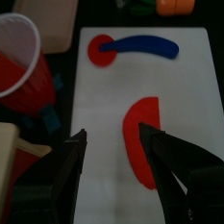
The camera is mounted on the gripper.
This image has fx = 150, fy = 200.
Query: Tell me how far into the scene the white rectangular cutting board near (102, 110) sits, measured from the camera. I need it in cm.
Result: 27.3
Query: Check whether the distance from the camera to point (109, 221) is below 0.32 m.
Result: Yes.
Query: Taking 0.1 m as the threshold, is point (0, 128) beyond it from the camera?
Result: Yes.
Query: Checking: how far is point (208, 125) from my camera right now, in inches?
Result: 10.2
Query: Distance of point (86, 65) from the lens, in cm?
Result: 29.8
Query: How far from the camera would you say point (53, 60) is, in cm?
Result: 30.3
